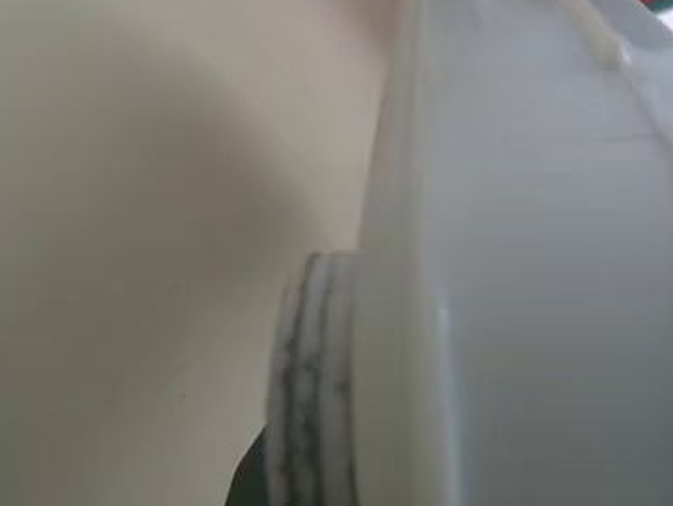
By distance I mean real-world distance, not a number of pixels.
Q: distance between point (422, 173) and point (631, 179)? No need to be exact.
=> About 2 cm, straight-line.
what is distance of point (631, 179) to the camera
No need to be exact.
=> Somewhere near 6 cm.
Distance, point (610, 88) to point (488, 432)? No need to be exact.
=> Roughly 4 cm.
How far off is point (488, 432) from whoever took this picture? No need to be exact.
=> About 5 cm from the camera.
Looking at this photo, what's the depth of point (582, 93)? No need to be exact.
=> It's roughly 7 cm from the lens.
How far are point (582, 93) and point (302, 307) from each other? No need to be exact.
=> Just about 3 cm.
What's the camera depth reading for point (302, 307)? No need to be exact.
=> About 6 cm.
